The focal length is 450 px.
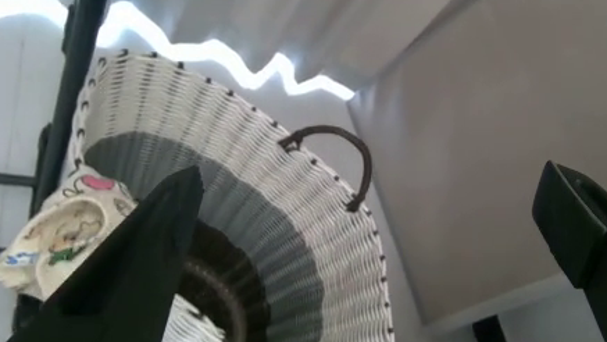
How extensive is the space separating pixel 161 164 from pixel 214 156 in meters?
0.087

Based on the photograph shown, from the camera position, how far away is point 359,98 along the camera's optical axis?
5.005ft

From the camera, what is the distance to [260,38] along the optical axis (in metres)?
1.294

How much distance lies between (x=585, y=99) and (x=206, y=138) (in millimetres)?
849

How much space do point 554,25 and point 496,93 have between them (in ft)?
0.675

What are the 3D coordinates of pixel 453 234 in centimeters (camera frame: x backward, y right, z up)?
(-119.3, 40.5, -17.0)

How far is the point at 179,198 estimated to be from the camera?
0.191 m

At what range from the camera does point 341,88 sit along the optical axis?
1530 millimetres

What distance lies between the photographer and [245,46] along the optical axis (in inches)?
51.56

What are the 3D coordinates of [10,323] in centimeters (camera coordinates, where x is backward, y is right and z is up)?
(-74.9, -47.1, -24.5)

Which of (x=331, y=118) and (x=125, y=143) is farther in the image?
(x=331, y=118)

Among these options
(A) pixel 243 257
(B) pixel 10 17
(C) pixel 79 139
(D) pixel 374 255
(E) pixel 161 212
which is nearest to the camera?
(E) pixel 161 212

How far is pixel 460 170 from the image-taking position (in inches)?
47.43

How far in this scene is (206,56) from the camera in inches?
51.00

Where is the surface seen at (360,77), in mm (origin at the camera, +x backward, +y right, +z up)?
(-1491, 189, 308)

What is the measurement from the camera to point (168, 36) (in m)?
1.227

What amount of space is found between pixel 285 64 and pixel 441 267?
758 mm

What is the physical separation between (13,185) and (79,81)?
1.393 ft

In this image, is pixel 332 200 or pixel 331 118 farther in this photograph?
pixel 331 118

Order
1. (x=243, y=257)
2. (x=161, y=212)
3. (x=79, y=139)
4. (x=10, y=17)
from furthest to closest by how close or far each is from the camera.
(x=10, y=17), (x=243, y=257), (x=79, y=139), (x=161, y=212)

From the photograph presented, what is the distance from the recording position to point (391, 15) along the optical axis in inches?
50.49

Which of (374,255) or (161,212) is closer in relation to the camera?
(161,212)

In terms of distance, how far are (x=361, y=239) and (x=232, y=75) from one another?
816 millimetres
